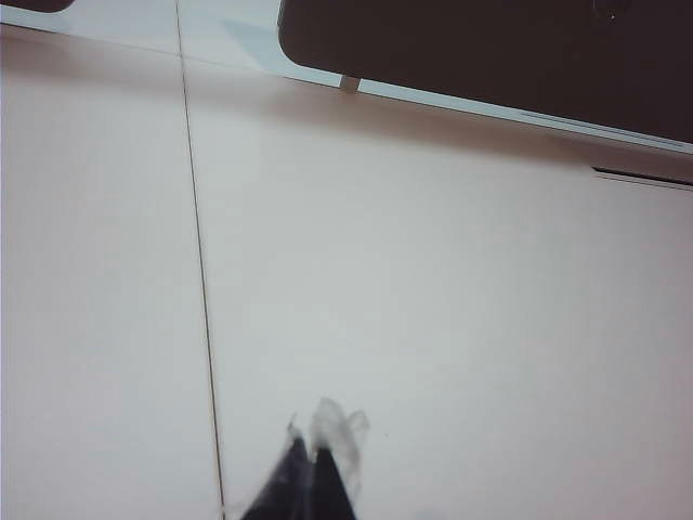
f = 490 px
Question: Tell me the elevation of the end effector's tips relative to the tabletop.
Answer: 12cm

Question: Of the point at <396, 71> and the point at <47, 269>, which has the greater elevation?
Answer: the point at <396, 71>

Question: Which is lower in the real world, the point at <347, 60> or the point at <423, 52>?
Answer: the point at <347, 60>

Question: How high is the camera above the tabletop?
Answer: 20cm

